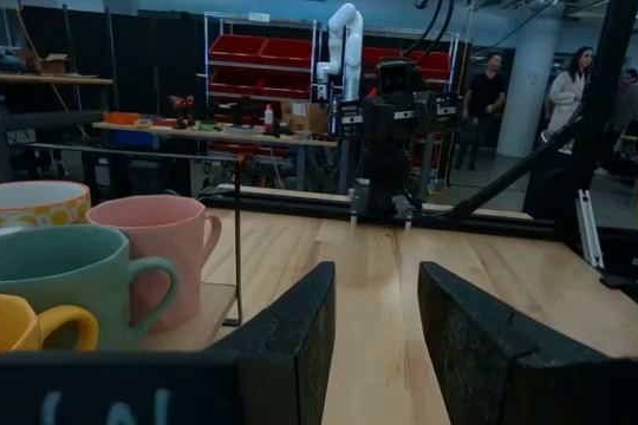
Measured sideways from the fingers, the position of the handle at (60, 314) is 6 inches left.
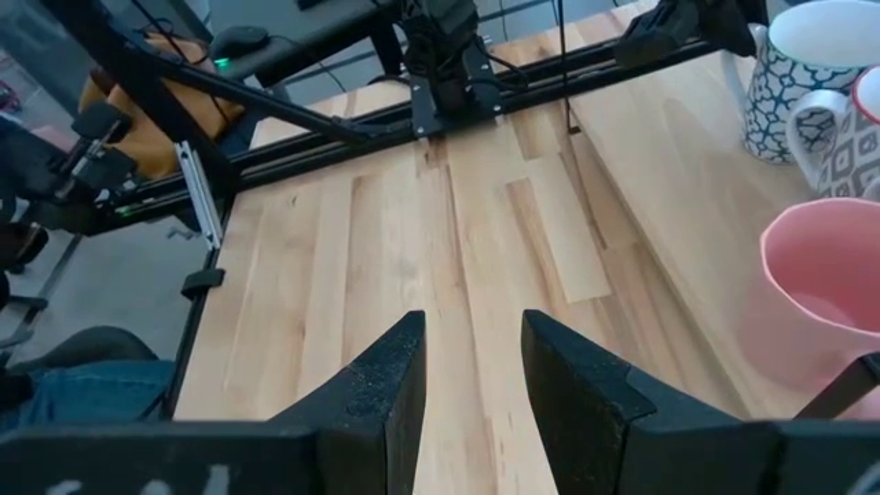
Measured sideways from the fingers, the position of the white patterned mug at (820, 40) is 11 inches right.
